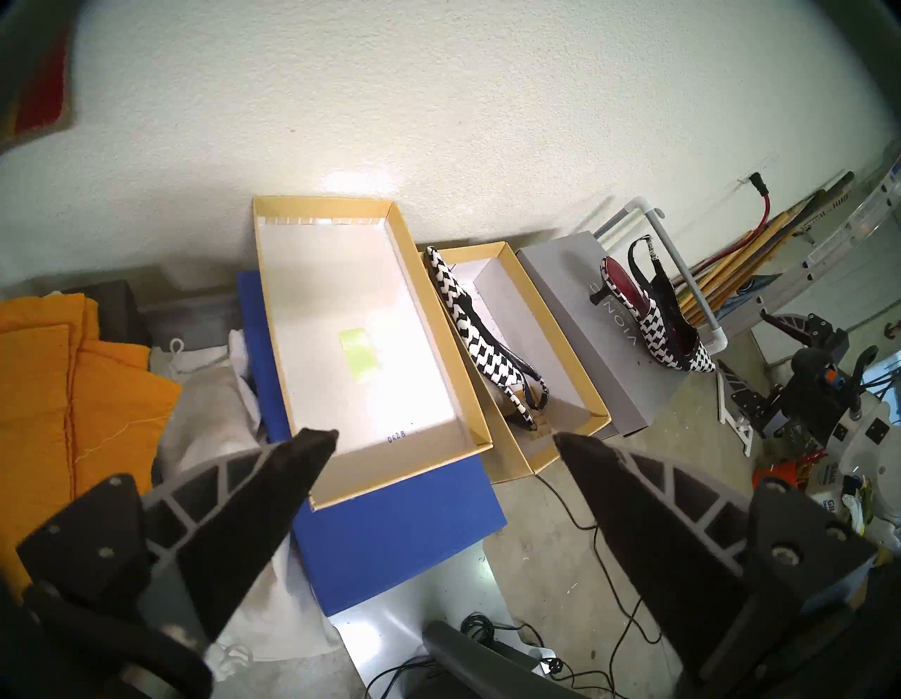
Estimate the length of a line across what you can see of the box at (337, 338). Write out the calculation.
True span ~ 15.7 cm
Edge pixels: (274, 356), (442, 311)
Span in the image = sqrt((442 - 274)**2 + (356 - 311)**2) = 174 px
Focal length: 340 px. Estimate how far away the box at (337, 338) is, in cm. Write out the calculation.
Distance = focal length * true span / span in the image = 340 * 15.7 / 174 = 30.7 cm
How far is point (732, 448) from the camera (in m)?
2.356
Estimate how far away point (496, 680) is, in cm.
64.1
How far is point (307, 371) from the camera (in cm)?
28.4
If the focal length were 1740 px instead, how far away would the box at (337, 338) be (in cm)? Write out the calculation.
Distance = focal length * true span / span in the image = 1740 * 15.7 / 174 = 157.0 cm
